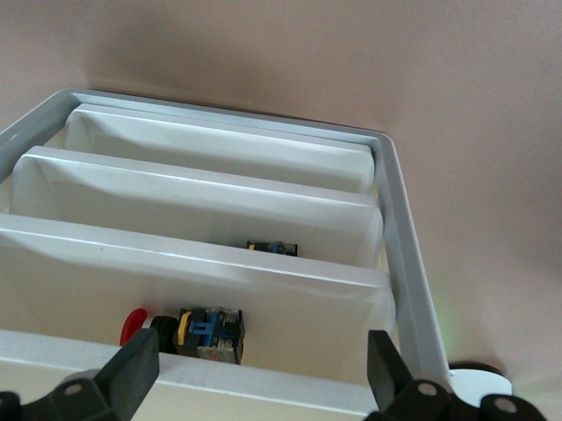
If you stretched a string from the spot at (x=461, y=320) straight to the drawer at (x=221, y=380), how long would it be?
424 millimetres
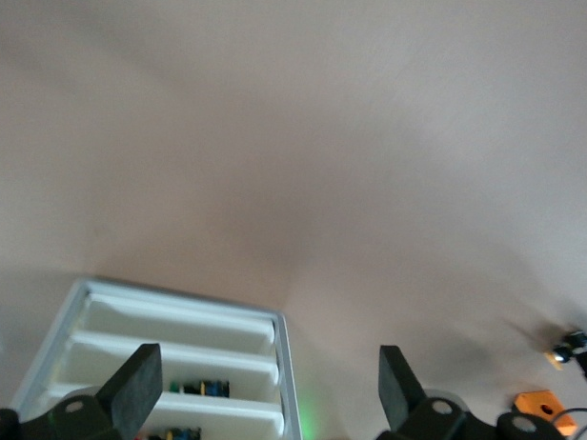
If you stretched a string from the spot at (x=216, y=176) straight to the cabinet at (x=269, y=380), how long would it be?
278 millimetres
